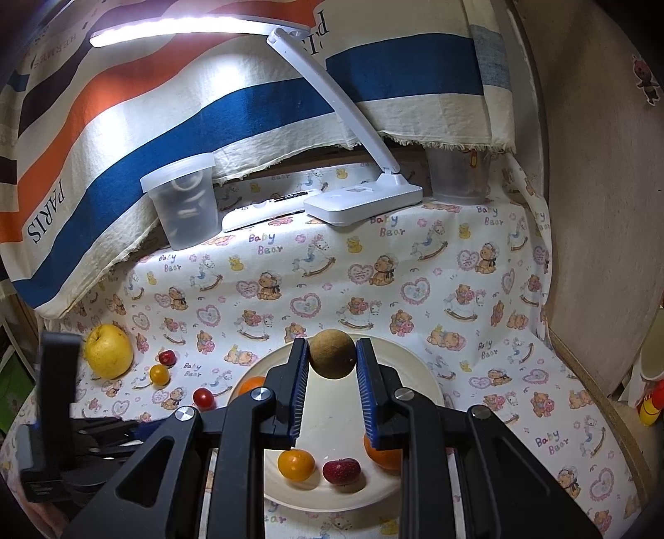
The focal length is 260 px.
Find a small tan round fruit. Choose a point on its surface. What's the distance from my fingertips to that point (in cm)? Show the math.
Where the fingertips would meet: pixel (334, 349), depth ≈ 12.9 cm
Small tan round fruit: pixel (330, 347), depth ≈ 11.4 cm
Forward = object depth - fingertip depth = 11.4 - 12.9 = -1.5 cm
Right of the fingertips ≈ -0.2 cm
Down from the fingertips ≈ -0.6 cm
Total distance = √(forward² + right² + down²) = √((-1.5)² + (-0.2)² + (-0.6)²) = 1.6 cm
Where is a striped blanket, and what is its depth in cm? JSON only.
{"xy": [240, 111], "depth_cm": 24.0}
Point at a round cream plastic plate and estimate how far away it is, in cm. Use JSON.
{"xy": [333, 423], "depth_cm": 20.2}
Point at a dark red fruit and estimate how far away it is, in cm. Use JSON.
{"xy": [340, 472], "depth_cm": 14.0}
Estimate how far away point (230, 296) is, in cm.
29.3
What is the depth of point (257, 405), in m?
0.07
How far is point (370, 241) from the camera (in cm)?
26.7
